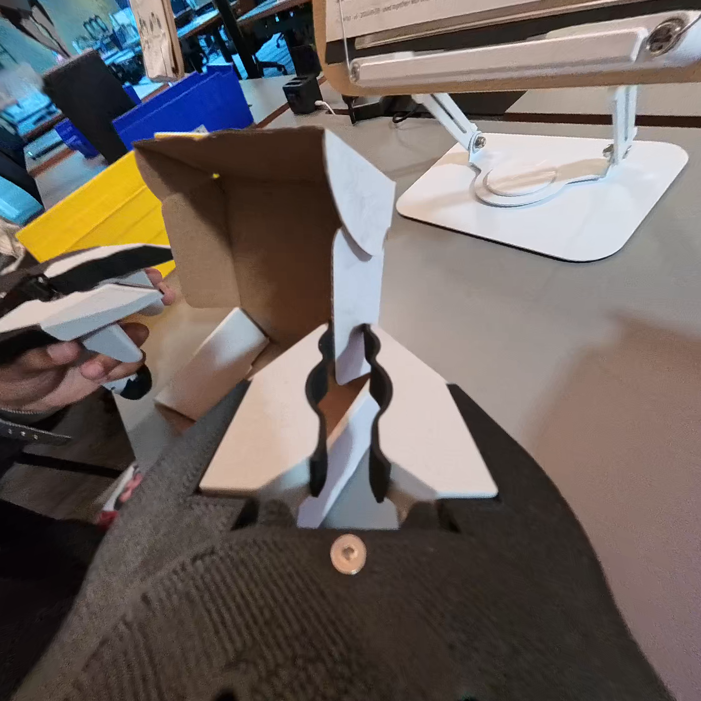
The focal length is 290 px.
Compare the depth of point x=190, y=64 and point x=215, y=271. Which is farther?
point x=190, y=64
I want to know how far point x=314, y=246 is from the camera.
178 millimeters
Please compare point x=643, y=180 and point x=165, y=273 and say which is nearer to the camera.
point x=643, y=180
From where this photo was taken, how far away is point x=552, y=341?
214 millimeters
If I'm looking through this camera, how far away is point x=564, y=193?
281 millimeters
